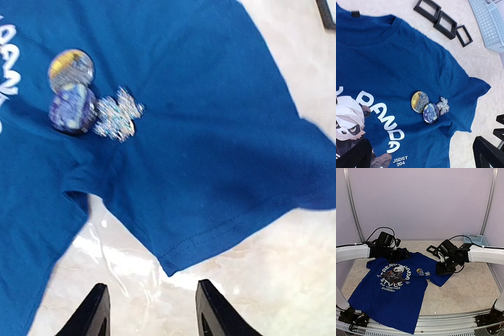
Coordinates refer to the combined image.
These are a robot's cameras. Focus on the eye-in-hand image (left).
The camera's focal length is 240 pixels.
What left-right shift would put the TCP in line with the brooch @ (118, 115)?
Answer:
2.3 centimetres left, roughly.
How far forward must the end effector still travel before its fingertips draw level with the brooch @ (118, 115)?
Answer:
About 12.4 centimetres, forward only.
